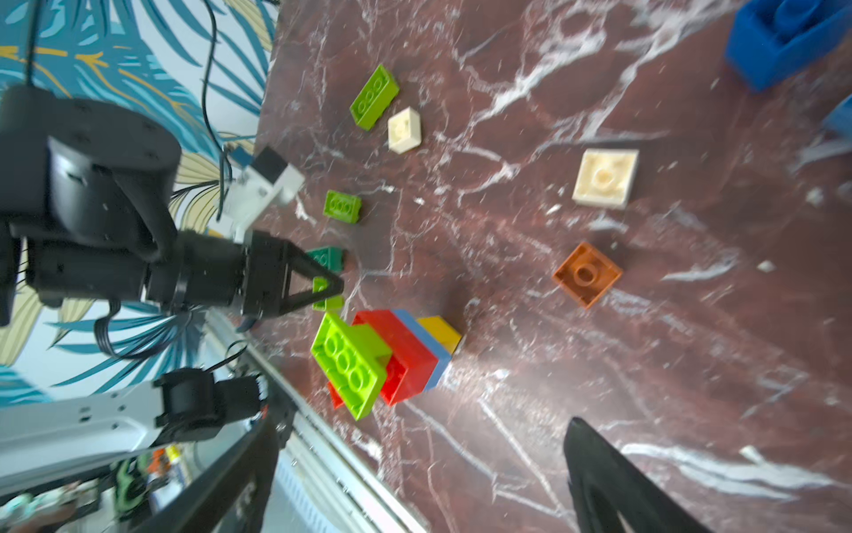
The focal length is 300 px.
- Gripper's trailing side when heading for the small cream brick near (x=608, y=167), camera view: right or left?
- Left
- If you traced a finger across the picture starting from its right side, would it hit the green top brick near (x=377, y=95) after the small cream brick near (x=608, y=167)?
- Yes
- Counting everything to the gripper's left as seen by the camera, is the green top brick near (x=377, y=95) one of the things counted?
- Yes
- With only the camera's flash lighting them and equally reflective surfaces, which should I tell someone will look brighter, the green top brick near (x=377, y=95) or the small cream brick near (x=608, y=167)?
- The small cream brick
